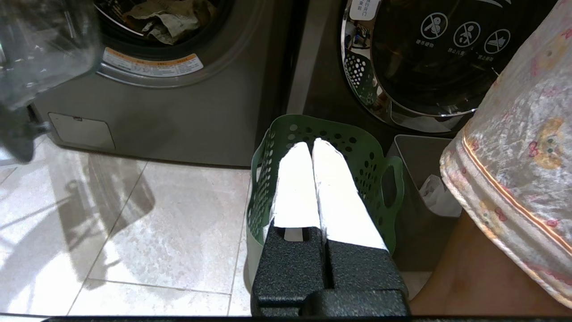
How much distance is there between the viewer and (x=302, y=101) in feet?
2.57

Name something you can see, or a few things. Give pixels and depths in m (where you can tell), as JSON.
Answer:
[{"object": "person", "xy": [505, 179]}, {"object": "clothes", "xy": [165, 18], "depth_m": 0.707}]

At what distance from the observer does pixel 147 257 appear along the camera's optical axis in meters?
0.71

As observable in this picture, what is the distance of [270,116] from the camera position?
0.84 meters

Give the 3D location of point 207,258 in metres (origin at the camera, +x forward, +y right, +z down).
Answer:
(0.740, -0.202, 0.253)

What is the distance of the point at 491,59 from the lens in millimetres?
642

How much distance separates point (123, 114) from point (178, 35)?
0.27m

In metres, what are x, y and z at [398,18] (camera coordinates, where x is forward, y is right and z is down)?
(0.588, 0.233, -0.292)

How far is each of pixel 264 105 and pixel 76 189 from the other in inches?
23.08

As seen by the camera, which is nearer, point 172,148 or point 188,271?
point 188,271

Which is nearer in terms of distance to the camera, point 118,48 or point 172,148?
point 118,48

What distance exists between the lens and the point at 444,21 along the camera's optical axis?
1.932ft

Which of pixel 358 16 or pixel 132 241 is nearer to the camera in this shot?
pixel 358 16

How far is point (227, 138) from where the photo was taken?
877mm

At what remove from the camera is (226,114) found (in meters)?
0.81

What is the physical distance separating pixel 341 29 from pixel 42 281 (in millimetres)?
858

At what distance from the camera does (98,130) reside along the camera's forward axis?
33.13 inches

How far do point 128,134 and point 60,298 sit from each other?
44.1 cm
